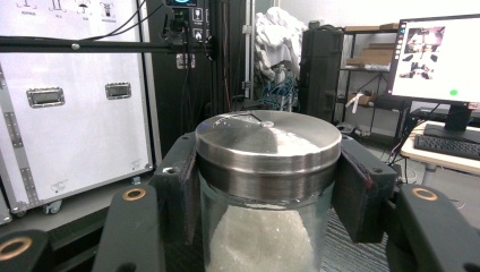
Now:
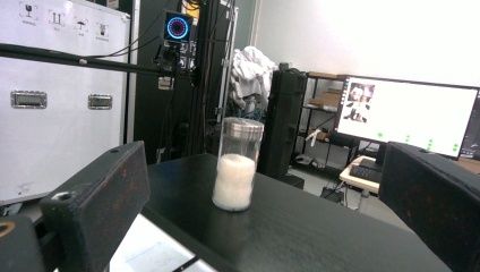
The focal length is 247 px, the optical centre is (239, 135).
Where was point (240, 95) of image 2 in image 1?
[268, 65]
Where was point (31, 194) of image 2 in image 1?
[67, 191]
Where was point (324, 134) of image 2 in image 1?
[367, 97]
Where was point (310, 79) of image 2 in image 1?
[347, 36]
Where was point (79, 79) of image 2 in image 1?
[93, 69]
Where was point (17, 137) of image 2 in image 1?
[42, 137]
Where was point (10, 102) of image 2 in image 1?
[28, 102]
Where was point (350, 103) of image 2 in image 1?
[408, 56]
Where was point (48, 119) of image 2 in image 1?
[69, 115]
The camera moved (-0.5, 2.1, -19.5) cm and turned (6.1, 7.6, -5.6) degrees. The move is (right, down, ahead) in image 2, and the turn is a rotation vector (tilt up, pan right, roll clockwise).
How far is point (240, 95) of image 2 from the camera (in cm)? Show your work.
In image 1: (268, 65)
Lens distortion: small
Without the rotation = (268, 65) rotated by (-6.1, -7.6, 5.6) degrees = (240, 95)
Disparity in x = 240 - 240 = 0 px, too small to triangulate
Estimated depth: about 272.3 cm
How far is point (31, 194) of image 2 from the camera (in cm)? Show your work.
In image 1: (67, 191)
Lens distortion: small
Without the rotation = (67, 191) rotated by (-6.1, -7.6, 5.6) degrees = (0, 206)
Disparity in x = 0 - 31 = -31 px
Pixels from centre = 0 - 239 = -239 px
Depth = (focal length * move right - pixels from centre * move ahead) / disparity = (247 * (-0.5) - (-239) * (-19.5)) / (-31) = (-123.5 - 4660.5) / (-31) = -4784 / (-31) = 154.3 cm
